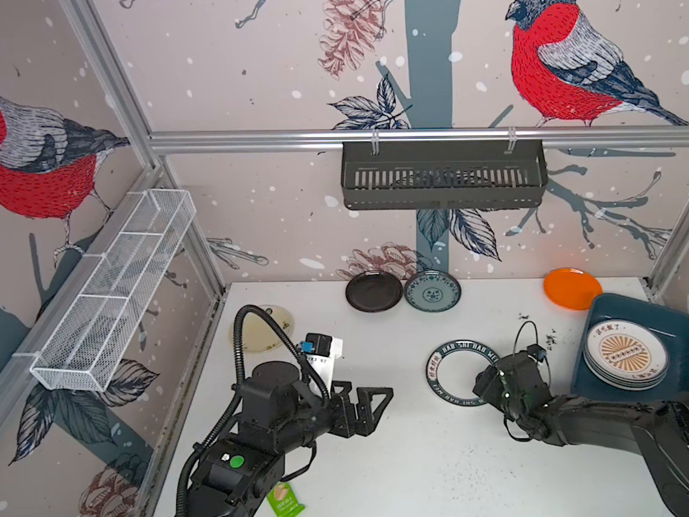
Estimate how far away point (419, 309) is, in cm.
116.7
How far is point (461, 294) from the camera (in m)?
1.191
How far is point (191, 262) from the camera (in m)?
1.157
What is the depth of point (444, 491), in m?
0.880
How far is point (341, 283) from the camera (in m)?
1.245
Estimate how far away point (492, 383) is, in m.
0.881
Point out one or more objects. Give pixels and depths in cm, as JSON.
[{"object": "small green patterned plate", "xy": [428, 289], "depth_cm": 121.1}, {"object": "black round plate", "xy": [372, 292], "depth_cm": 130.2}, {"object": "white wire mesh shelf", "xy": [80, 353], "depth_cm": 70.6}, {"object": "orange plastic plate", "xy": [575, 289], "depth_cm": 120.5}]
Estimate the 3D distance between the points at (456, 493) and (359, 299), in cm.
53.4
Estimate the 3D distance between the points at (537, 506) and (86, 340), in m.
0.821
